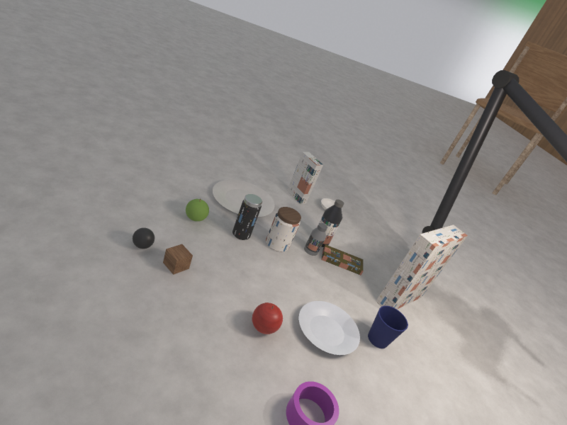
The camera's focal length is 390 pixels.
Measured point to point, the jar at (247,217) and the spot at (445,259) are 611 millimeters apart.
Of the bottle at (332,220) and the box at (305,178), the more distant from the viewpoint is the box.
The bottle at (332,220) and the box at (305,178) are 275 millimeters apart.
Going straight from the spot at (406,277) to the spot at (322,304) covers 253 millimeters.
The estimated distance from the spot at (520,122) to the spot at (512,74) is 1327 millimeters.
Looking through the camera, the spot at (406,277) is about 1099 millimeters away.
